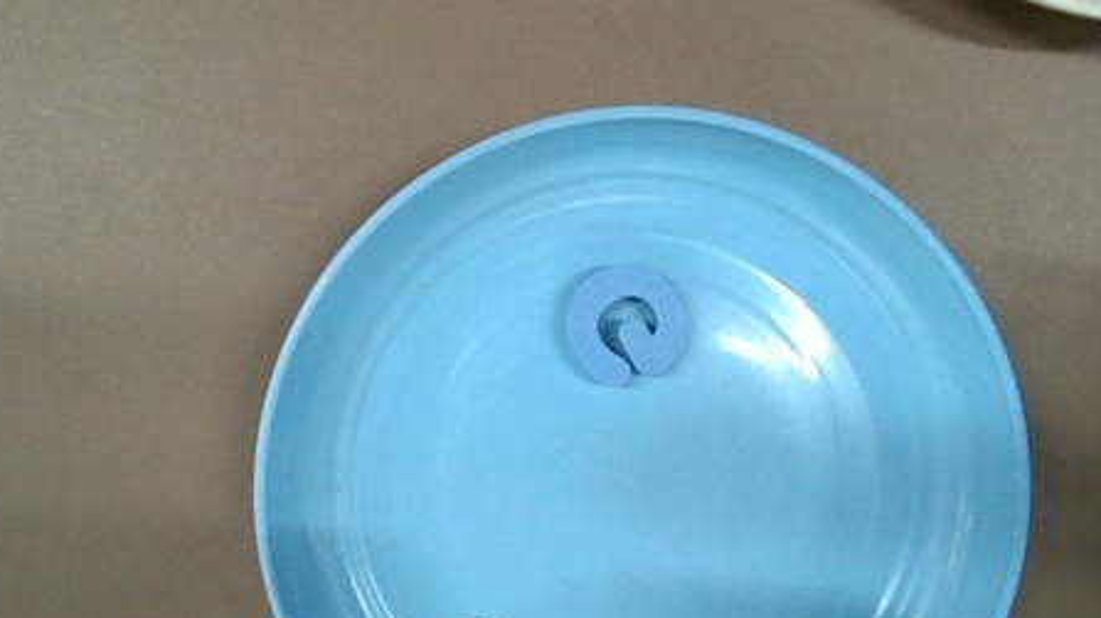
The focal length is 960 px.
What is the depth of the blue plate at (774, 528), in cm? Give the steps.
Real size ≈ 19.6 cm
Opposite edges: (290, 335), (1024, 544)
Size in the image = sqrt((1024 - 290)^2 + (544 - 335)^2) = 763 px
Distance from the camera = focal length * real size / size in the image = 960 * 19.6 / 763 = 24.7 cm
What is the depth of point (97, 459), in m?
0.270
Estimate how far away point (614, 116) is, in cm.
23.6
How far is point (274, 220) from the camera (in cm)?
26.6
